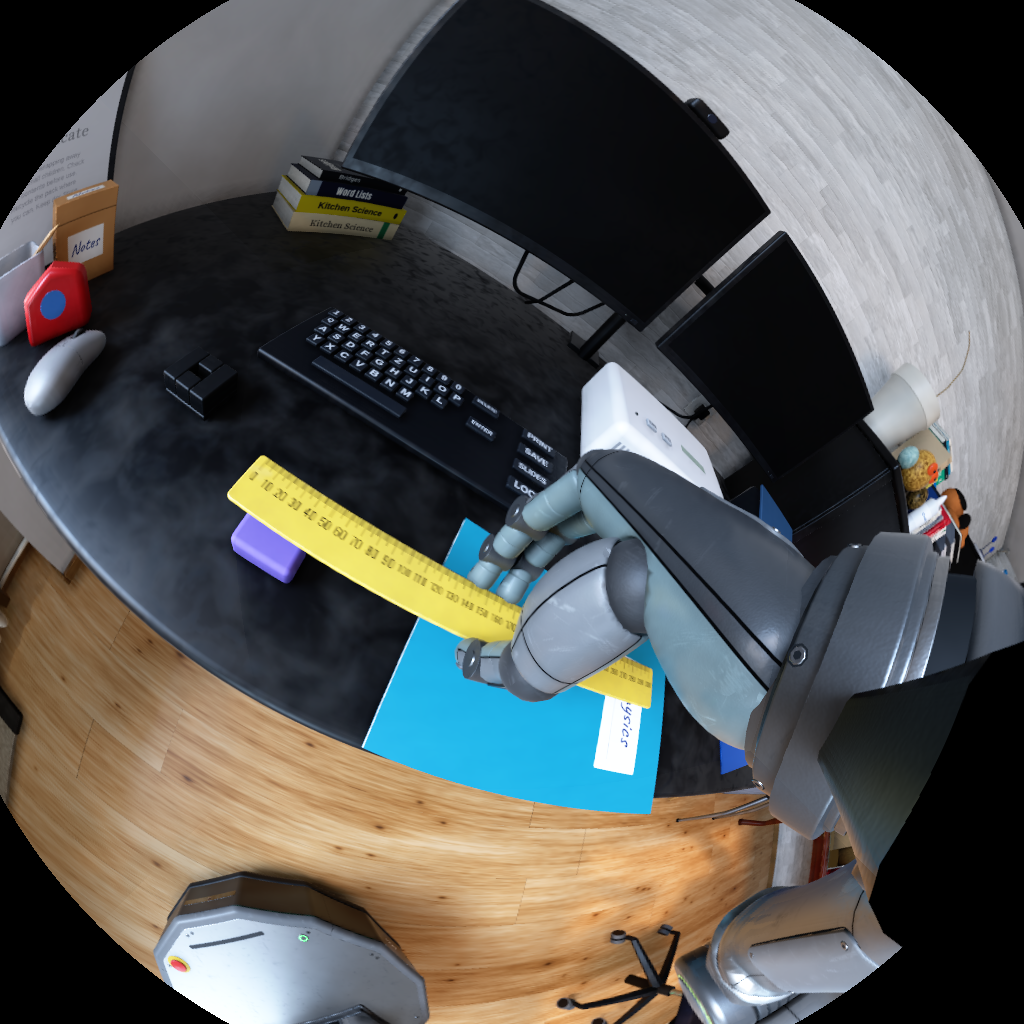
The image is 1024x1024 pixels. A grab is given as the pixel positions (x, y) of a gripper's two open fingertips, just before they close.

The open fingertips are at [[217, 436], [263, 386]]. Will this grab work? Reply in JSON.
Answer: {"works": false, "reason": "misses"}

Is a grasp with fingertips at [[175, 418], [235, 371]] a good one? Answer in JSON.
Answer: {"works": true}

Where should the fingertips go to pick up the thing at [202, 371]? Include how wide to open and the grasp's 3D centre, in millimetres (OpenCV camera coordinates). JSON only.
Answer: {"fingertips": [[180, 426], [238, 370]], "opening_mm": 84, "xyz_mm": [-258, -100, 212]}

